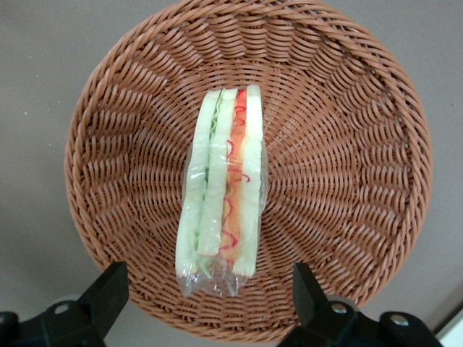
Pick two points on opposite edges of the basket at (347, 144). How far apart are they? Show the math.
Physical span ≈ 28.9 cm
Edges: (64, 171), (431, 171)
Apparent span = 431 - 64 = 367 px
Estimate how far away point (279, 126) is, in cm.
24.8
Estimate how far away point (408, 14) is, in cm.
24.0
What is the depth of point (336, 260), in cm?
26.8
